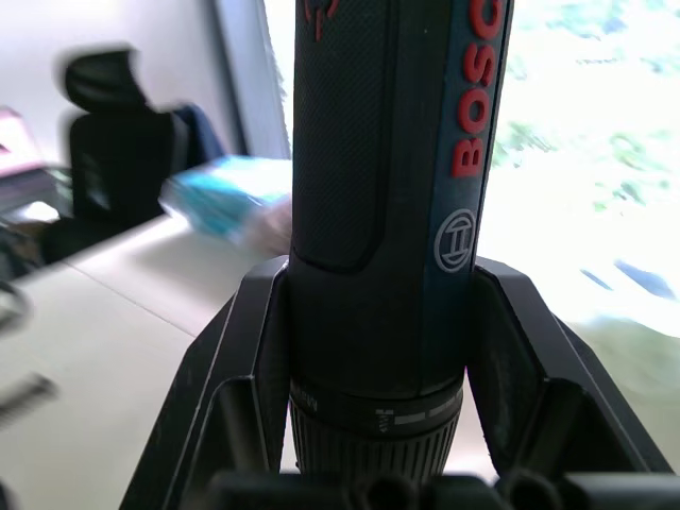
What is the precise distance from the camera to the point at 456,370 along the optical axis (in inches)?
3.16

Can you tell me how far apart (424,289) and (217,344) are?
0.035 meters

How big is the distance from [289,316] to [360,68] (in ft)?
0.157

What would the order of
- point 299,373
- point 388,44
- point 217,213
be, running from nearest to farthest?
point 388,44
point 299,373
point 217,213

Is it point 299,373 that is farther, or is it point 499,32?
point 299,373

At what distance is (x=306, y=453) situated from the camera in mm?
92

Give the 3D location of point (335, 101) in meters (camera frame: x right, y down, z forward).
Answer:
(-0.001, -0.024, 0.065)

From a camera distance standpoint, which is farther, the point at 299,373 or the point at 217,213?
the point at 217,213

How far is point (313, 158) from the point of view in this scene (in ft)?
0.230

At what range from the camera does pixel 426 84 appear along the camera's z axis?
5.9cm

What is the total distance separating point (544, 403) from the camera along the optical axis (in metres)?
0.060

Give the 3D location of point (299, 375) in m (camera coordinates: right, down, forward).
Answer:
(-0.008, 0.025, 0.084)

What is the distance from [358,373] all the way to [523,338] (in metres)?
0.029

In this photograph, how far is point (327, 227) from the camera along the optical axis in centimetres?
7.1

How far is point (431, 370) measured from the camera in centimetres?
7.6

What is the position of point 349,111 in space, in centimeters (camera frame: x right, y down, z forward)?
(0.2, -2.2, 6.4)

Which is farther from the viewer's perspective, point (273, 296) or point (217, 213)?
point (217, 213)

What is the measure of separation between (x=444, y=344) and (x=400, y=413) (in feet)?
0.052

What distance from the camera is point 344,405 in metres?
0.079

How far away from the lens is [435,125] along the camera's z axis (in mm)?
61

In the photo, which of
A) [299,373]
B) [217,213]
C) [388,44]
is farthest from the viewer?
[217,213]
